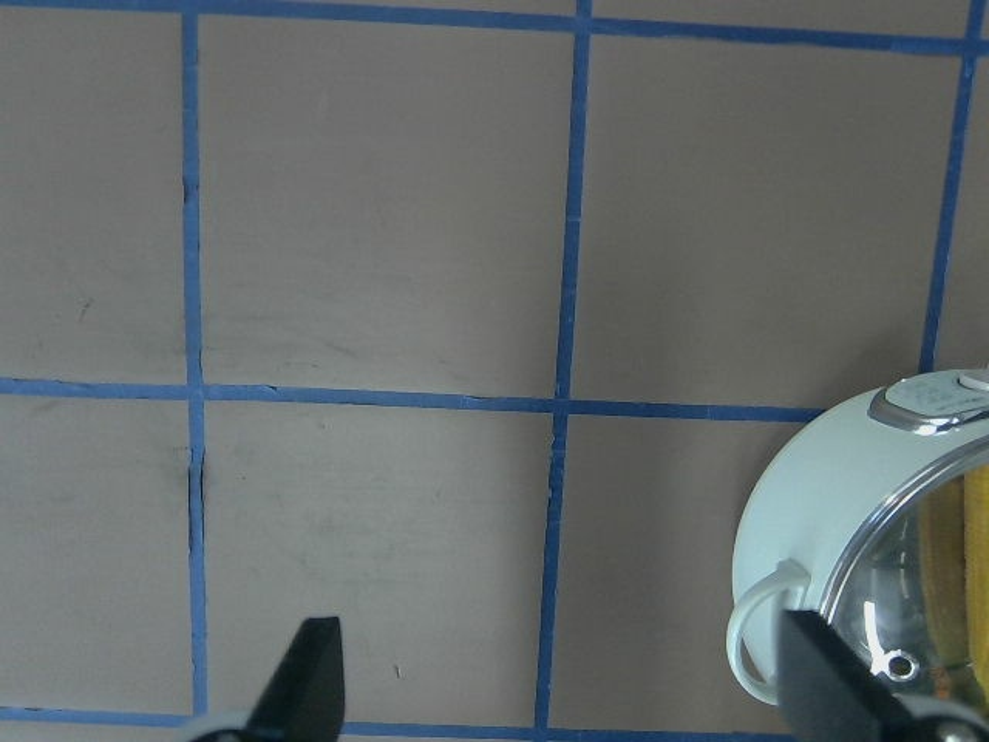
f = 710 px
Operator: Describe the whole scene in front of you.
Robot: You are looking down at a grey surface divided into rectangles by blue lines. A pale, rounded appliance with a handle, a clear lid and something yellow over or inside it is cut off by the right edge. Your blurry dark gripper fingers show at the bottom, and most of the surface is empty.
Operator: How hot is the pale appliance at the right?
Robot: I can't tell its temperature from a photo.
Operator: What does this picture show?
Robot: It shows a grey surface marked with a grid of blue lines, with a pale rounded pot-like appliance with a clear lid partly in view at the lower right.
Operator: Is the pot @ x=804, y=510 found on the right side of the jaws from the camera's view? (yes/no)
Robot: Yes
